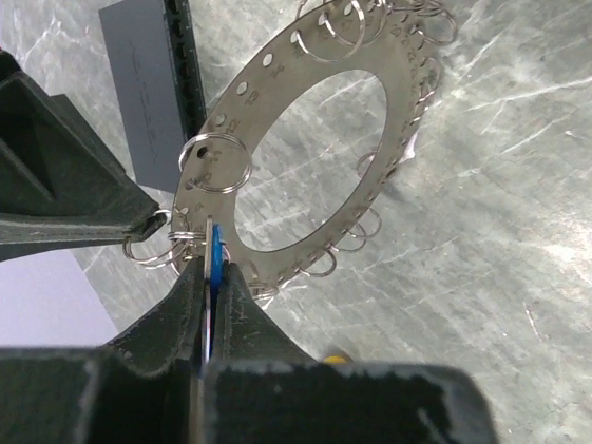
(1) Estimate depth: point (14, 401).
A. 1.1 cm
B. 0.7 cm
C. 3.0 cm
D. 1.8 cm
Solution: C
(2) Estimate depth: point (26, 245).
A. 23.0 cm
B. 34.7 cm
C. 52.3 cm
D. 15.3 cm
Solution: D
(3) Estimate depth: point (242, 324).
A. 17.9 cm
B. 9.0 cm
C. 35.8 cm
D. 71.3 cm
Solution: B
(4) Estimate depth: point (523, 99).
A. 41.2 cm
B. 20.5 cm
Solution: B
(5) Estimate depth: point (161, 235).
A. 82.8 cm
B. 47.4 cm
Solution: B
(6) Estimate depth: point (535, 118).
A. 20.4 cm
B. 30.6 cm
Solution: A
